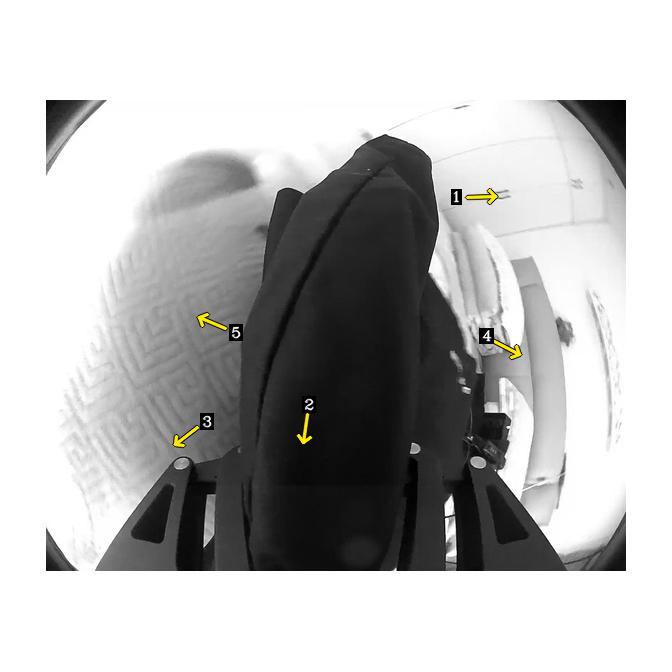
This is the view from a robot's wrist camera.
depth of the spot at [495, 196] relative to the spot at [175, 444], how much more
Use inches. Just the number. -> 44.5
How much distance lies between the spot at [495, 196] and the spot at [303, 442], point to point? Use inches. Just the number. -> 89.9
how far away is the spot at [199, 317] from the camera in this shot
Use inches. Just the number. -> 5.1
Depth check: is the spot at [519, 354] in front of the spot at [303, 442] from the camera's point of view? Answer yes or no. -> no
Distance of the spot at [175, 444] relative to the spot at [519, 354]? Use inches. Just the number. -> 61.1
